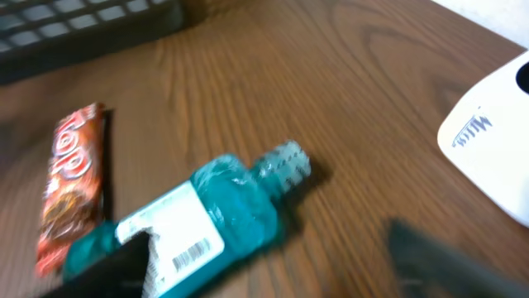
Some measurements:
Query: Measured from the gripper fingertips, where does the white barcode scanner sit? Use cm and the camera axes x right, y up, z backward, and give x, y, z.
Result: (14.4, 4.2, -7.8)
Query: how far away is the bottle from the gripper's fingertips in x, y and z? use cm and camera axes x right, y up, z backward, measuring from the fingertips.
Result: (-3.1, -1.0, -7.1)
